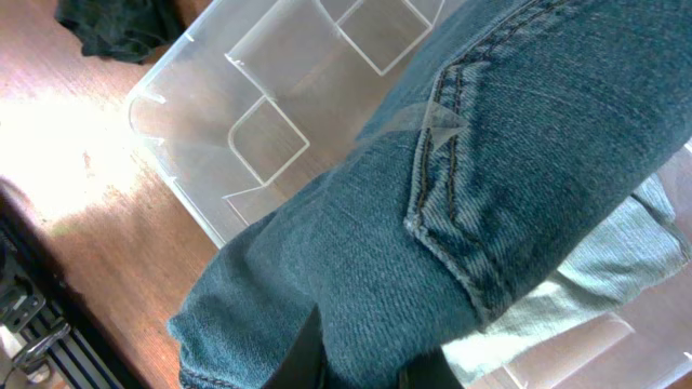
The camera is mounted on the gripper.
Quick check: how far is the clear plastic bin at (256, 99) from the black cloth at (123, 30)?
I get 16.0 centimetres.
